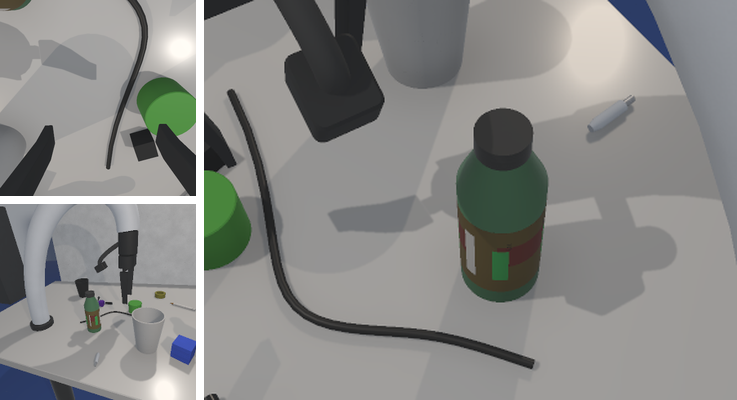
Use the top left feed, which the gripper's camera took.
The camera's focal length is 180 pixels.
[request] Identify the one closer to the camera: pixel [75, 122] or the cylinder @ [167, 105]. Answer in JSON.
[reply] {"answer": "cylinder @ [167, 105]"}
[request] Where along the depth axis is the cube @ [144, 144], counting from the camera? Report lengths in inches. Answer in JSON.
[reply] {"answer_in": 8.5}
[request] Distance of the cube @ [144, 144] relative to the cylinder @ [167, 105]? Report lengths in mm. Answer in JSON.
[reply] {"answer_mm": 63}
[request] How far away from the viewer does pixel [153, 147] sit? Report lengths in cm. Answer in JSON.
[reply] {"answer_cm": 21.7}
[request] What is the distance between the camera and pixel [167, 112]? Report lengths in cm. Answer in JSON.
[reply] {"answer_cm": 17.8}
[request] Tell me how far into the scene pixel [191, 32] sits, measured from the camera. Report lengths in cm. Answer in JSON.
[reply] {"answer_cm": 18.4}
